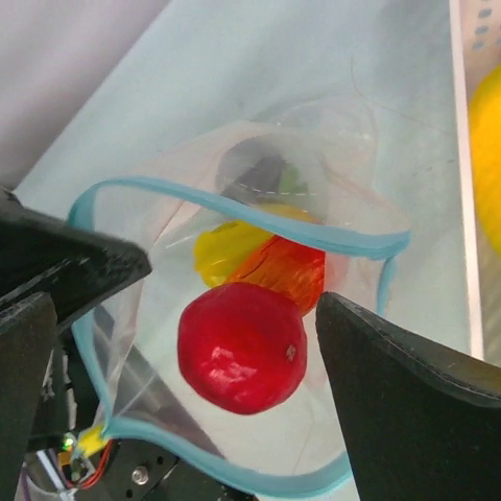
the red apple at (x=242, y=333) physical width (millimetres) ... 72
